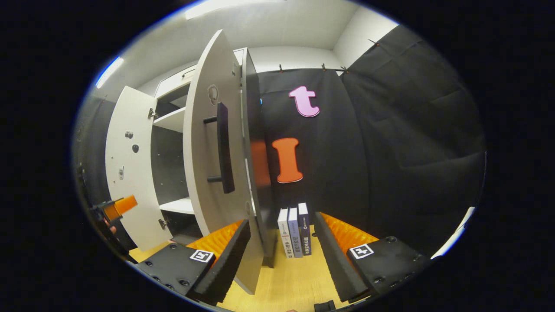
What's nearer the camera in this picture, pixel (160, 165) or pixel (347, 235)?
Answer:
Pixel (347, 235)
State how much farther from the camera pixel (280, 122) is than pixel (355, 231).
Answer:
0.770m
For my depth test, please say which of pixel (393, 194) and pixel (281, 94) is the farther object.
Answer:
Pixel (281, 94)
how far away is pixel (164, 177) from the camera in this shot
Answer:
0.559m
